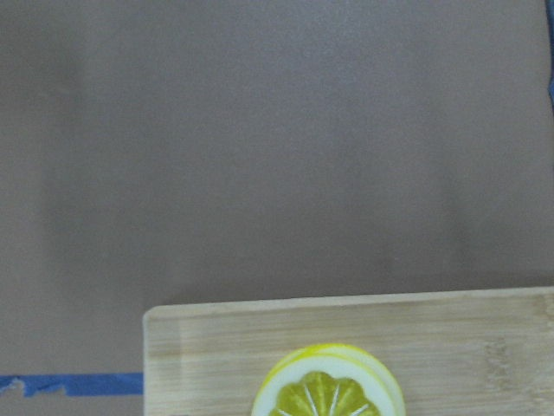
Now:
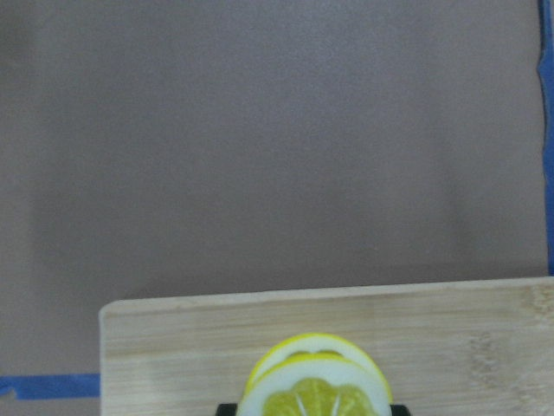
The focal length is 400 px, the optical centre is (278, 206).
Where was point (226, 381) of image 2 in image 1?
[258, 381]
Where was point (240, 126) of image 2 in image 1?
[269, 146]
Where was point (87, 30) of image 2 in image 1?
[130, 60]
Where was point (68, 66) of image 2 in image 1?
[113, 92]
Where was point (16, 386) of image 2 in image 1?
[66, 383]
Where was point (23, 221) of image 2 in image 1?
[73, 233]
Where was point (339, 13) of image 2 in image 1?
[360, 40]
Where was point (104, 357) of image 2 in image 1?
[147, 358]
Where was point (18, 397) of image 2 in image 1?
[68, 394]
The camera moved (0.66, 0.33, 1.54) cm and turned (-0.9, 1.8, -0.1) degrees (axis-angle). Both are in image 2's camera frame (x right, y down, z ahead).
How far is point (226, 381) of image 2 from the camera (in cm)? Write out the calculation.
Same point in image 1: (258, 381)
Lens distortion: small
Corrected for the turn = (258, 381) rotated by (0.9, -1.8, 0.1) degrees = (245, 374)
Shift in x = 245 - 226 = 19 px
Pixels from centre = 245 - 278 = -33 px
Depth = (focal length * move right - pixels from centre * move ahead) / shift = (400 * 0.66 - (-33) * 1.54) / 19 = (264 - (-50.82)) / 19 = 314.82 / 19 = 16.6 cm
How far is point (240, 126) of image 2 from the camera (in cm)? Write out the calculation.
Same point in image 1: (269, 146)
Lens distortion: small
Corrected for the turn = (269, 146) rotated by (0.9, -1.8, 0.1) degrees = (256, 139)
Shift in x = 256 - 240 = 16 px
Pixels from centre = 256 - 278 = -22 px
Depth = (focal length * move right - pixels from centre * move ahead) / shift = (400 * 0.66 - (-22) * 1.54) / 16 = (264 - (-33.88)) / 16 = 297.88 / 16 = 18.6 cm
